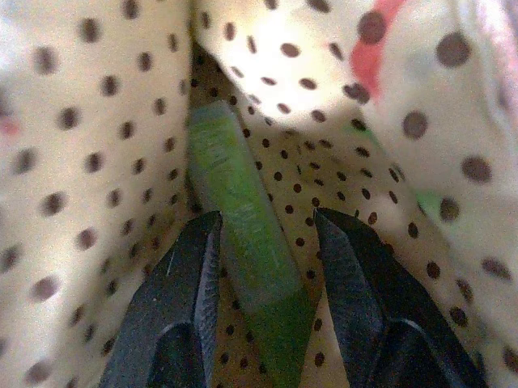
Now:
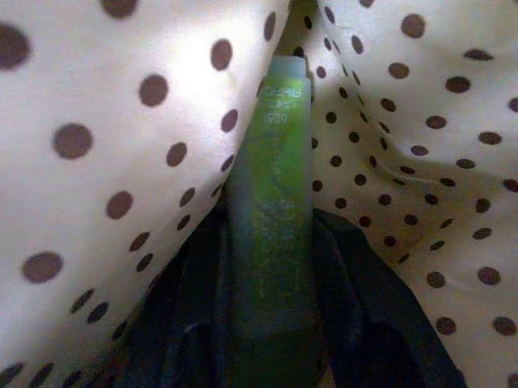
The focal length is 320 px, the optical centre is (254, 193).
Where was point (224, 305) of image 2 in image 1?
on the gripper
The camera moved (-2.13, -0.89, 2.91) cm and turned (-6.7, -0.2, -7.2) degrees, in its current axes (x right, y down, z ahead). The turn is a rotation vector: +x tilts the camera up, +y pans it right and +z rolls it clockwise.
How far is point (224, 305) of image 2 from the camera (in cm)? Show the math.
In image 1: it moves with the camera, so can't triangulate
Depth by eye ≈ 6.2 cm
